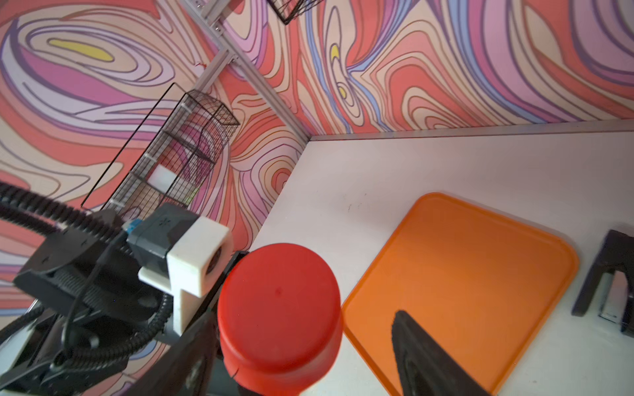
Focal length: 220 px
### Assuming x increases rightward, does the orange tray at (478, 274) have a smaller x-coordinate than the image's centre pixel?
No

### Placing a thin print of this photo face up on a lightbox and looking down, which side would the orange tray at (478, 274) appear on: left or right?
Right

